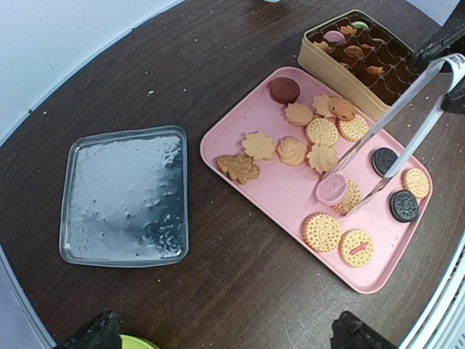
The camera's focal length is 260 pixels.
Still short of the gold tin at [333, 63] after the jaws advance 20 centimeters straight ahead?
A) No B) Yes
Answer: B
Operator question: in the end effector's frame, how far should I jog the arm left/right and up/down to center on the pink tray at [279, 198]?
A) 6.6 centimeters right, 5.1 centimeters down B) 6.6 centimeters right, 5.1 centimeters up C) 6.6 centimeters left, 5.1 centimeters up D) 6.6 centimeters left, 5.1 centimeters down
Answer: A
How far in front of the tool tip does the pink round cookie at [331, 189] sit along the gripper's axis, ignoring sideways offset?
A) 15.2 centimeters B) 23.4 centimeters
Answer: B
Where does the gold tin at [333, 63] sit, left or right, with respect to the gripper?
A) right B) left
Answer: A
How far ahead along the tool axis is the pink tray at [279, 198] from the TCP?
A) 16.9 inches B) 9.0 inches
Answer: B
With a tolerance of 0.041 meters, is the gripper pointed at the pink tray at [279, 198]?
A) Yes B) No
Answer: B
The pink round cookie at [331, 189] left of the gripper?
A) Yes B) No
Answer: B
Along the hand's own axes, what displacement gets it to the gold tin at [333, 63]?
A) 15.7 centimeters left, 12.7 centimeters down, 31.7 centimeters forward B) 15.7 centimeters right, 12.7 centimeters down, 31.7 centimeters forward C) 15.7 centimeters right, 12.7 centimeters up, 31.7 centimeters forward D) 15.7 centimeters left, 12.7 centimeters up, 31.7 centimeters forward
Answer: C
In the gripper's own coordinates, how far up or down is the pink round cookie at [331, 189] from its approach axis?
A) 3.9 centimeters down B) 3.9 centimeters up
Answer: A
